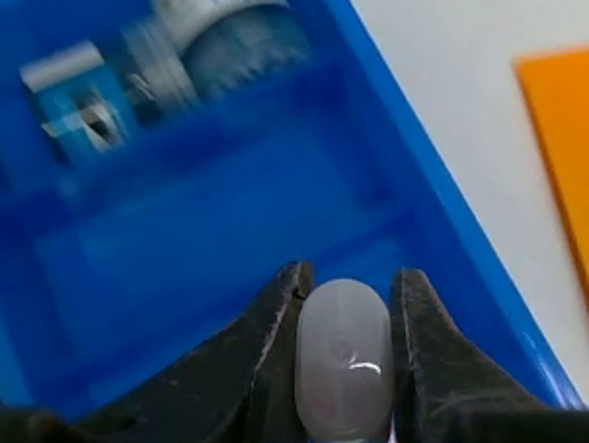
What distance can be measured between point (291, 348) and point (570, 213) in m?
0.32

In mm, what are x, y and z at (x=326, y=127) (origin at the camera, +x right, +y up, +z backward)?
(18, 49, -401)

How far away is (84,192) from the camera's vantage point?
389mm

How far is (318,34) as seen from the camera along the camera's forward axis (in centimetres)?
38.0

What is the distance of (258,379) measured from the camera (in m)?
0.09

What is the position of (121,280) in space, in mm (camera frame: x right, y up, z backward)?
(-85, -29, -397)

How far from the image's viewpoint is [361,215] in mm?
398

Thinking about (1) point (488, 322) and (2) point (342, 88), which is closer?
(1) point (488, 322)

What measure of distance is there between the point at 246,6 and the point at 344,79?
5.9cm

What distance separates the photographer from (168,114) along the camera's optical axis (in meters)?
0.37

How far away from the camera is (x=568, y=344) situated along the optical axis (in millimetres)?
374

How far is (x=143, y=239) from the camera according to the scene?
0.41 m

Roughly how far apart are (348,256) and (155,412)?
31.3 centimetres

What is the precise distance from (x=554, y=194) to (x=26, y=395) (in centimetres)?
27.0

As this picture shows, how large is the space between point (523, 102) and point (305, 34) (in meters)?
0.13

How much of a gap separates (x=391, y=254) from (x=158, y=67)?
0.481 feet

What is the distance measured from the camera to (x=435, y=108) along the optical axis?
1.383ft

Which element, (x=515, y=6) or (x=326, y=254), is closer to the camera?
(x=326, y=254)

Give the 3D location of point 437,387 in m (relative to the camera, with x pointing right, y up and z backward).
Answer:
(0.016, -0.019, -0.085)

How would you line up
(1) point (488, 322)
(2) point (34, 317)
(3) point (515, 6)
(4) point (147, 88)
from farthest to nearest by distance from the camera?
(3) point (515, 6), (4) point (147, 88), (2) point (34, 317), (1) point (488, 322)

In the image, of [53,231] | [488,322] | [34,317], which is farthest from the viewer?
[53,231]

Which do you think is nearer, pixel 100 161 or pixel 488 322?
pixel 488 322

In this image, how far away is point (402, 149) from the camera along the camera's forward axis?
34.0 centimetres
